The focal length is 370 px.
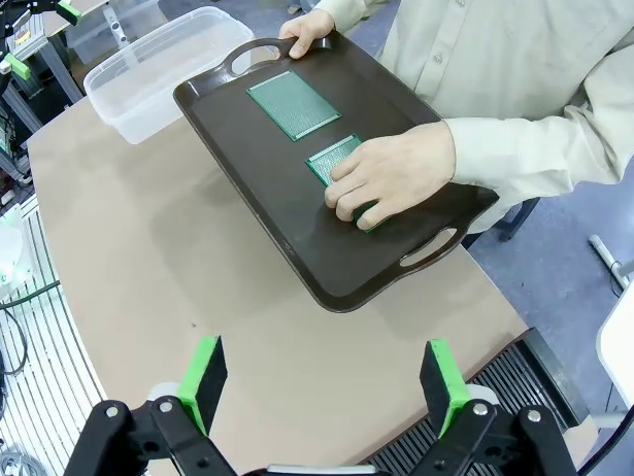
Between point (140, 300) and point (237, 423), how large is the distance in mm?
239

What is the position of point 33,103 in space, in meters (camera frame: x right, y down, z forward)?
(-1.644, -0.789, 1.579)

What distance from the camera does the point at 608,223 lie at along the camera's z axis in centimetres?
158.6

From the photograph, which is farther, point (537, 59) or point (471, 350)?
point (471, 350)

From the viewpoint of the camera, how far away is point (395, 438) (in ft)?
1.440

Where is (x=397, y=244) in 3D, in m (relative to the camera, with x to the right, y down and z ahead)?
(0.089, 0.007, 0.400)

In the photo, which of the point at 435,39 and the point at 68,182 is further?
the point at 68,182

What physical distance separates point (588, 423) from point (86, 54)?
225.7 centimetres

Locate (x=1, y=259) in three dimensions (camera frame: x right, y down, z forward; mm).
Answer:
(-720, 44, 617)

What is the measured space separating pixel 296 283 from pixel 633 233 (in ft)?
6.924

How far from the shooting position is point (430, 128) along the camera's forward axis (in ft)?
1.172

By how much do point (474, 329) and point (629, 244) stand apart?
181.8 cm

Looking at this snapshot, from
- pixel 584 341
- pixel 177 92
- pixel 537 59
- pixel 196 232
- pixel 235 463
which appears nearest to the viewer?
pixel 537 59

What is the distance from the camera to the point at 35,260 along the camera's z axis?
0.682 metres

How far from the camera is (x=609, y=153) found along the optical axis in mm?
335

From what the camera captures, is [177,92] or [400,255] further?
[177,92]

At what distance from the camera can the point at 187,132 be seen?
2.125ft

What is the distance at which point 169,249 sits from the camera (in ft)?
1.824

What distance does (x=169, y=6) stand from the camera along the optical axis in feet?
7.374

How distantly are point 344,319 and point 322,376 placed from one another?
0.286ft

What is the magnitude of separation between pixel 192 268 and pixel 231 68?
12.24 inches

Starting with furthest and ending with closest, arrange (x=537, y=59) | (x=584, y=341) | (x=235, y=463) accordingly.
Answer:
(x=584, y=341) > (x=235, y=463) > (x=537, y=59)

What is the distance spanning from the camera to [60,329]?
62.5cm
